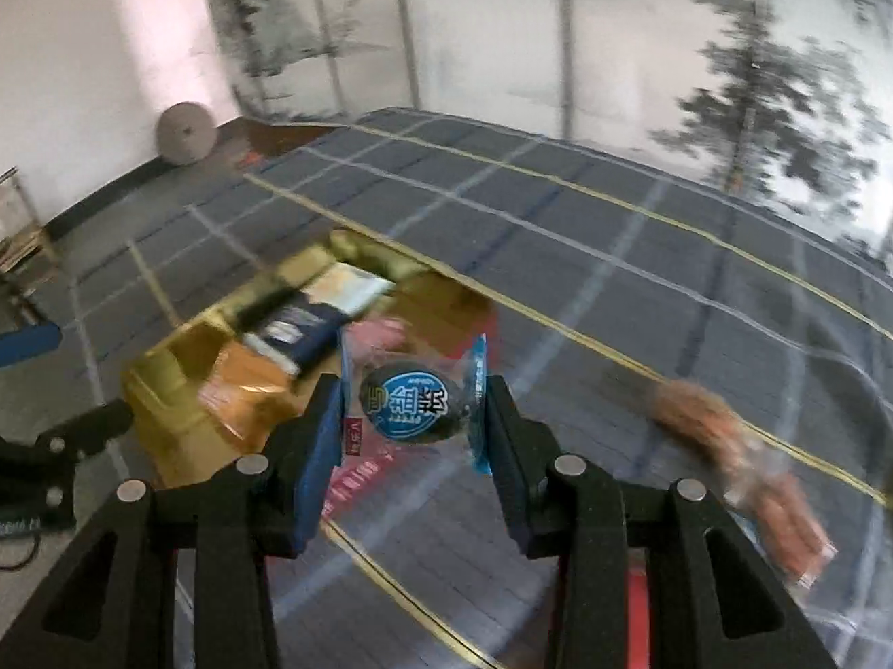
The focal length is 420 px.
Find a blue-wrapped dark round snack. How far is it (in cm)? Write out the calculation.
Position in the image: (411, 403)
Edges: (360, 401), (465, 401)
Apparent size = 465 - 360 = 105 px
Actual size ~ 2.6 cm
Distance from the camera = focal length * actual size / apparent size = 420 * 2.6 / 105 = 10.4 cm
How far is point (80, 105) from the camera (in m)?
2.023
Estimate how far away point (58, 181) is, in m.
2.125
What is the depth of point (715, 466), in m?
0.194
